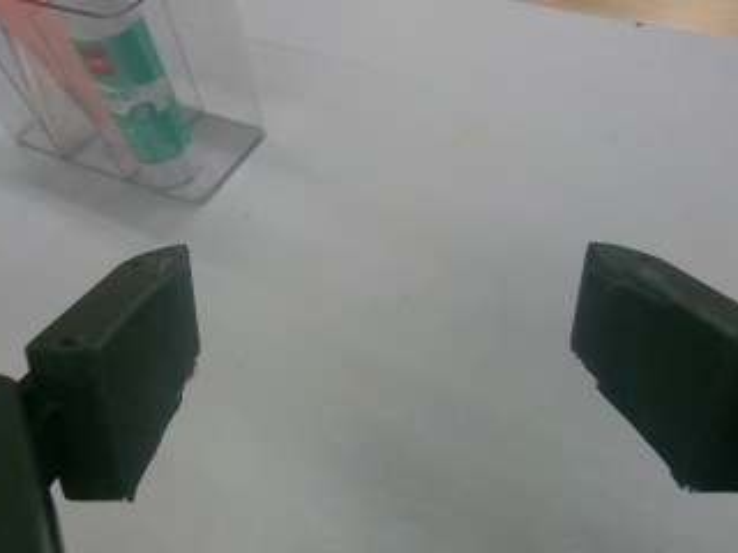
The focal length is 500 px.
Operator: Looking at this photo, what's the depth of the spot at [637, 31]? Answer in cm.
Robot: Its depth is about 29.1 cm.
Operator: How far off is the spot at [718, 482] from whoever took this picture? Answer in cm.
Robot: It's about 7.5 cm away.
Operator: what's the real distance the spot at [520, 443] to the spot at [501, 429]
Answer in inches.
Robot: About 0.3 in, straight-line.
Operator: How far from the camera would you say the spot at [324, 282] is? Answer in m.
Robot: About 0.196 m from the camera.
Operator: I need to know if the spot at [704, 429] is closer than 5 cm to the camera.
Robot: no
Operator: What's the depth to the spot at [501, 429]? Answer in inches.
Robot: About 6.3 in.
